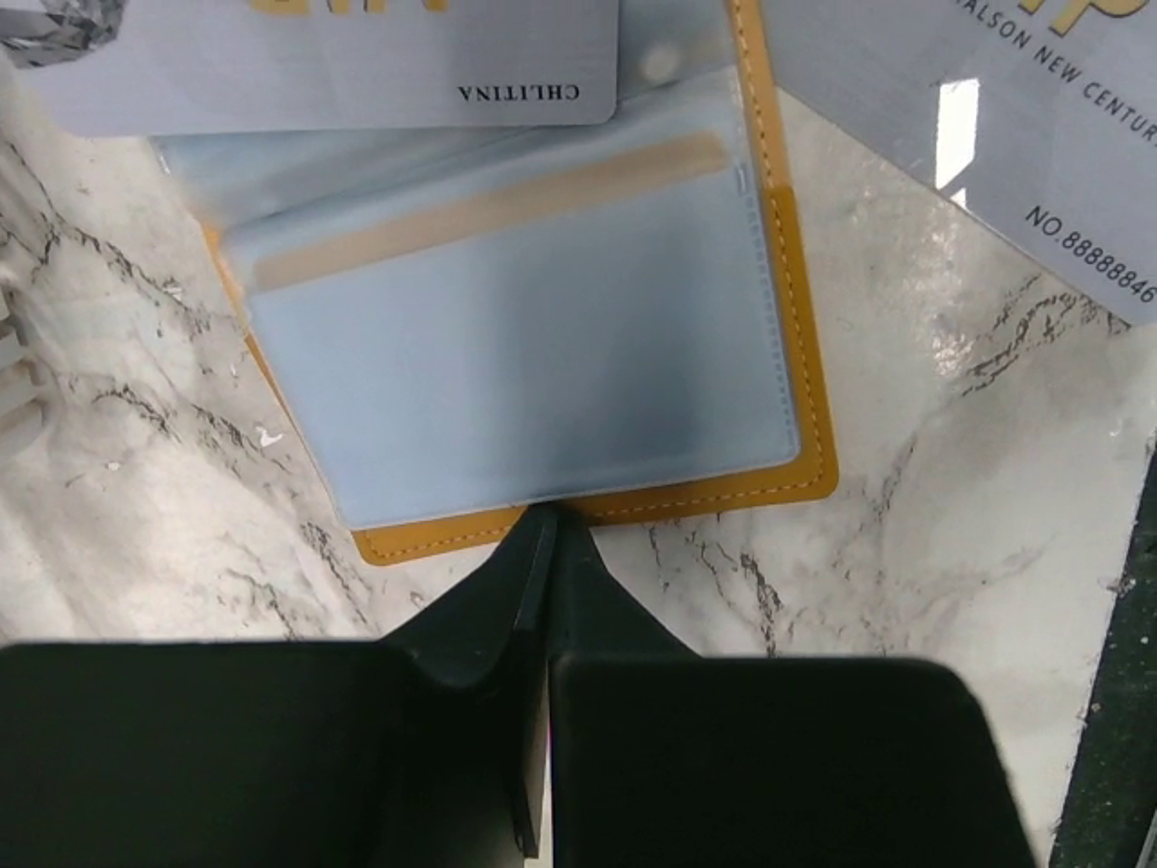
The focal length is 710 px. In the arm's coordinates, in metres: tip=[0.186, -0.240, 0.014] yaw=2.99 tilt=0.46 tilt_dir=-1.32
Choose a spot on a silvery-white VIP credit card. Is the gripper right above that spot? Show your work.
Silvery-white VIP credit card: pixel (1018, 107)
Spot straight below the gripper: (558, 518)
Error right in the picture ~ 0.072 m
Error up in the picture ~ 0.081 m
Picture right, in the arm's axes = (cos(yaw), sin(yaw)) = (cos(2.99), sin(2.99)) = (-0.989, 0.151)
Picture up, in the arm's axes = (-sin(yaw), cos(yaw)) = (-0.151, -0.989)
Move = error right * picture right + error up * picture up = 0.072 * (-0.989, 0.151) + 0.081 * (-0.151, -0.989) = (-0.083, -0.069) m
Target = tip + move = (0.186, -0.240) + (-0.083, -0.069) = (0.103, -0.309) m
Length of the move = sqrt((-0.083)**2 + (-0.069)**2) = 0.108 m
Lined up (within 0.02 m)? 0.108 >= 0.02, so no
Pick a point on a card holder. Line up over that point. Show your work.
Card holder: pixel (568, 317)
Spot straight below the gripper: (558, 518)
Error right in the picture ~ 0.006 m
Error up in the picture ~ 0.047 m
Picture right, in the arm's axes = (cos(yaw), sin(yaw)) = (cos(2.99), sin(2.99)) = (-0.989, 0.151)
Picture up, in the arm's axes = (-sin(yaw), cos(yaw)) = (-0.151, -0.989)
Move = error right * picture right + error up * picture up = 0.006 * (-0.989, 0.151) + 0.047 * (-0.151, -0.989) = (-0.013, -0.046) m
Target = tip + move = (0.186, -0.240) + (-0.013, -0.046) = (0.173, -0.286) m
Length of the move = sqrt((-0.013)**2 + (-0.046)**2) = 0.048 m
Already lined up (within 0.02 m)? 0.048 >= 0.02, so no
